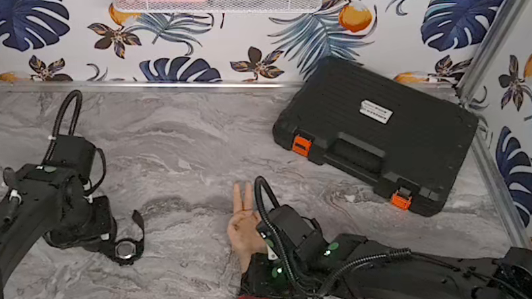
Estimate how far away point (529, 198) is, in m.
1.03
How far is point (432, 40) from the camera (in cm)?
117.6
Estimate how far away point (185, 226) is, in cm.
100.2
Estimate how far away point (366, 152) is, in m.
1.04
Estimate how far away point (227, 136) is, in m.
1.15
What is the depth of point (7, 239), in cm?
52.7
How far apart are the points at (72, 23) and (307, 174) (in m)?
0.63
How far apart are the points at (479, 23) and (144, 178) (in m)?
0.83
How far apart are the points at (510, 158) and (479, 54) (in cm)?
25.2
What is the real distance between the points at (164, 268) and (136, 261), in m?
0.06
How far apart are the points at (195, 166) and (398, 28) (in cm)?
56.0
